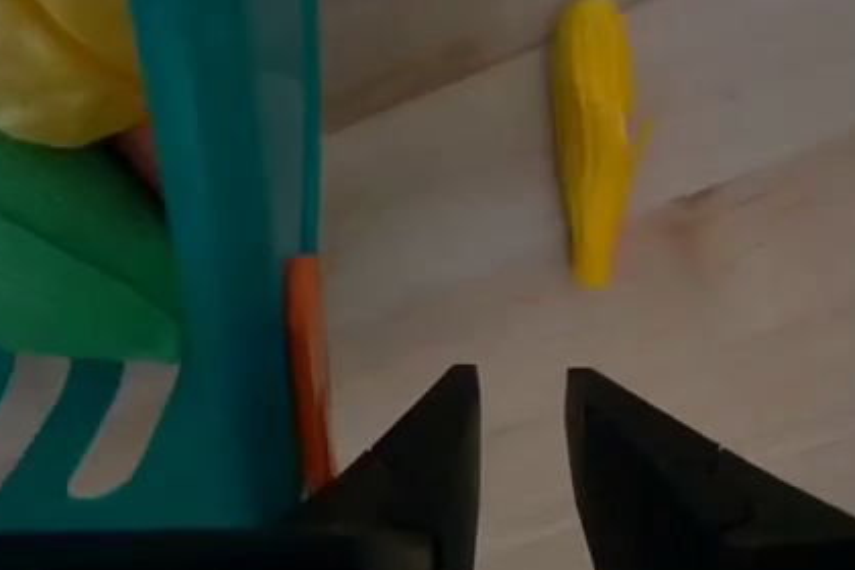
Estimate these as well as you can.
The horizontal offset in the image from the tool tip to the lemon seen at (11, 19) is eight centimetres to the left.
In the pointing direction, the distance still to close between the jaws and the lemon seen at (11, 19) is two centimetres.
